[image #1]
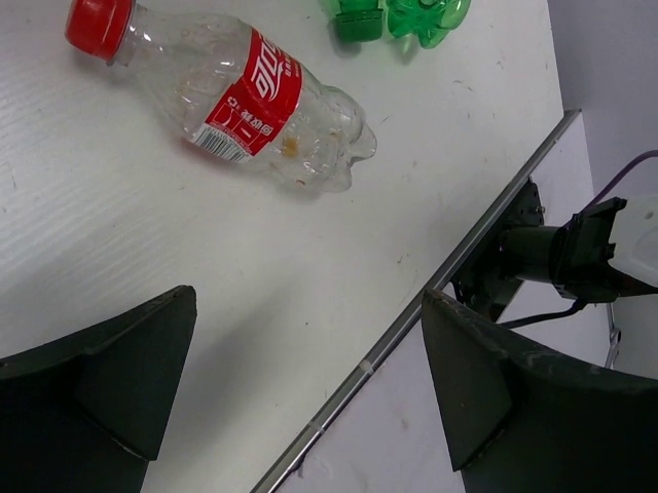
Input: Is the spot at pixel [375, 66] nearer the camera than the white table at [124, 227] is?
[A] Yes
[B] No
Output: B
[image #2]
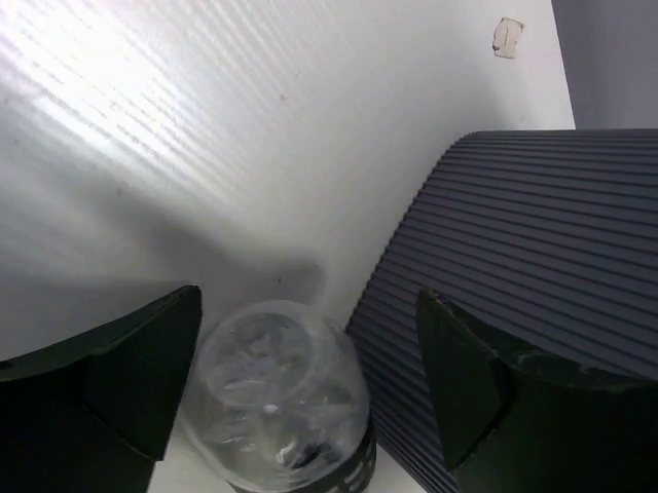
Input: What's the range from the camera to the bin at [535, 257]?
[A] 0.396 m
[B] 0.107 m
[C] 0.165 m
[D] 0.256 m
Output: C
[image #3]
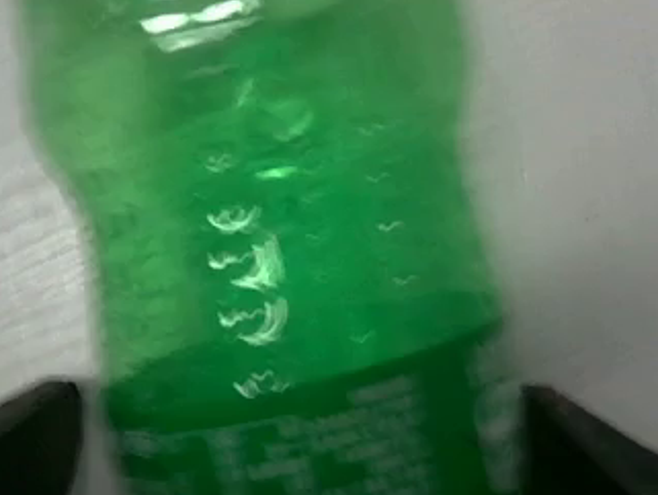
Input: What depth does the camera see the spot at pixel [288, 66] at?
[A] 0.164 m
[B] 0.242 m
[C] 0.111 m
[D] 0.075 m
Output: C
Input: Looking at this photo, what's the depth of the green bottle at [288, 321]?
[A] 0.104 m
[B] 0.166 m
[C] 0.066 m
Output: A
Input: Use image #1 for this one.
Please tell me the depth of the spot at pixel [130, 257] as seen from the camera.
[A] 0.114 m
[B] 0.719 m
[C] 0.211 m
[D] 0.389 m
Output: C
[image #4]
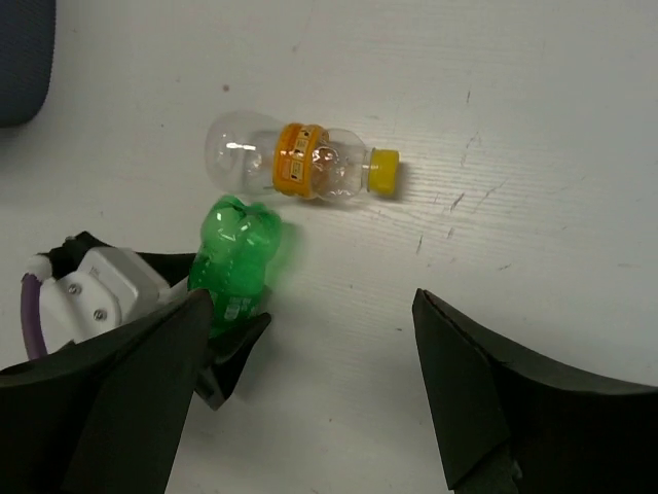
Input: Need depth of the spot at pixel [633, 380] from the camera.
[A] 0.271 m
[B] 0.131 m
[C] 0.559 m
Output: A
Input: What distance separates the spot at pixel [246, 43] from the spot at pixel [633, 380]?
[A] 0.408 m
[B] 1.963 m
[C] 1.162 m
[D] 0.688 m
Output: A
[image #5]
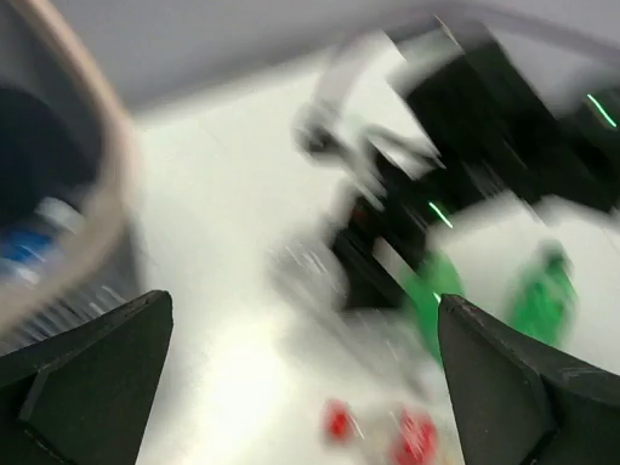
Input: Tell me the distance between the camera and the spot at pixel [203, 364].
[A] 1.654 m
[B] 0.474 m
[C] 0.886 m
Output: B
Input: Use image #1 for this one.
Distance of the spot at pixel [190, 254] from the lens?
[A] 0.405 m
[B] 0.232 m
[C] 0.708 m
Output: B
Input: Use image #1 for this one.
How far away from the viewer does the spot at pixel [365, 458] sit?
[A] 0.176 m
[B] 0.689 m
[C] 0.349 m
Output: C
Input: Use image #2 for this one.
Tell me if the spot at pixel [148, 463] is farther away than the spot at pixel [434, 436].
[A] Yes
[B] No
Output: B
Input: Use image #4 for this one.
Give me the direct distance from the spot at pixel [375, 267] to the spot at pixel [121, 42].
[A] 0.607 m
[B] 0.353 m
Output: B
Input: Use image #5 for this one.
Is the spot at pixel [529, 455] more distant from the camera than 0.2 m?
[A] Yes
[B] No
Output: B
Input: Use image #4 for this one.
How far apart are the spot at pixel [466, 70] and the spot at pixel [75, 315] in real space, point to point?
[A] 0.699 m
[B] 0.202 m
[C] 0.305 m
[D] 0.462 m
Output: C
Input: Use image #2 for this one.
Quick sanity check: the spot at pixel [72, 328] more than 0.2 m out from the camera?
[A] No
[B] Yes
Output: A
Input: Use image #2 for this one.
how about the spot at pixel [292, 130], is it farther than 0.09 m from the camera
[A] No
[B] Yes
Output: B
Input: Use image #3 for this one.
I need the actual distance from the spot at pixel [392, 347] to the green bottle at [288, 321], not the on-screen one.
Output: 0.014 m
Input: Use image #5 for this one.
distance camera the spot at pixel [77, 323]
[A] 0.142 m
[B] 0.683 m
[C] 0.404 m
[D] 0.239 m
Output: D
